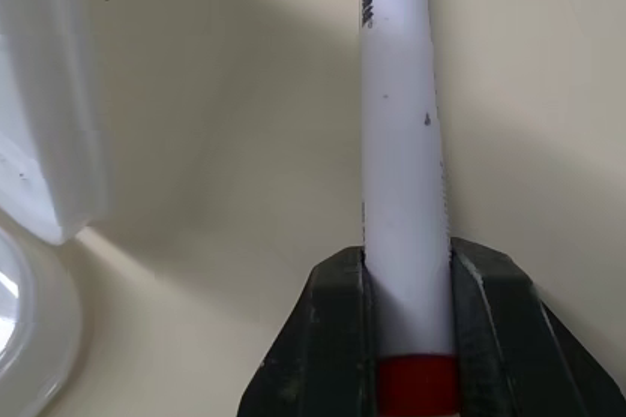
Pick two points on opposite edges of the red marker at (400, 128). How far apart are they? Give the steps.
Actual size ≈ 1.3 cm
Opposite edges: (362, 131), (438, 127)
Size in pixels = sqrt((438 - 362)^2 + (131 - 127)^2) = 76 px
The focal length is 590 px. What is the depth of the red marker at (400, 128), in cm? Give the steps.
Depth = focal length * actual size / size in pixels = 590 * 1.3 / 76 = 10.1 cm
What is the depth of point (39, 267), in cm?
10.5
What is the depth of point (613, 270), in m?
0.106
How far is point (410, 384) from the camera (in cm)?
8.1
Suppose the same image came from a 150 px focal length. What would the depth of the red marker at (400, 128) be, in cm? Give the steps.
Depth = focal length * actual size / size in pixels = 150 * 1.3 / 76 = 2.6 cm
